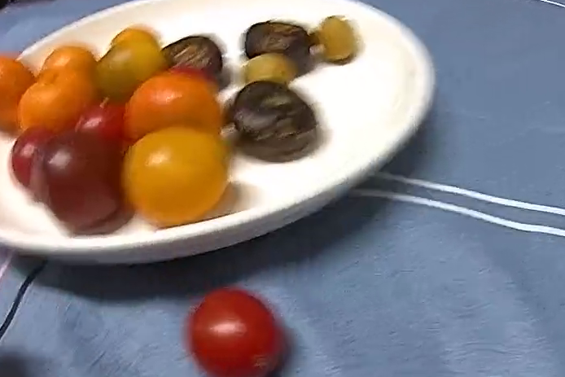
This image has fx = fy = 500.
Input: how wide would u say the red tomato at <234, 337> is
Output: 0.031 m
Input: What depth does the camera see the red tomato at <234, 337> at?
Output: 0.139 m
